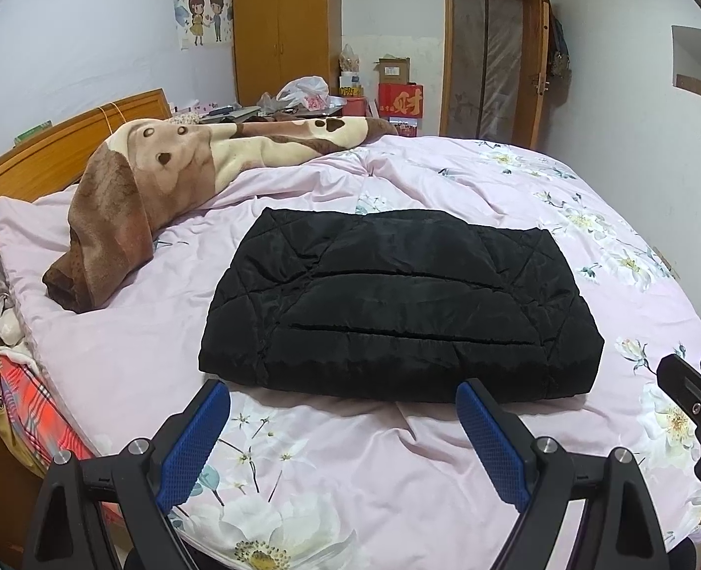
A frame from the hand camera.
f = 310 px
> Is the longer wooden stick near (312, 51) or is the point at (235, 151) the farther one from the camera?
no longer wooden stick visible
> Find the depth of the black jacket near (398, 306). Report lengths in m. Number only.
0.320
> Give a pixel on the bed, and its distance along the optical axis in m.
(349, 470), 0.267 m
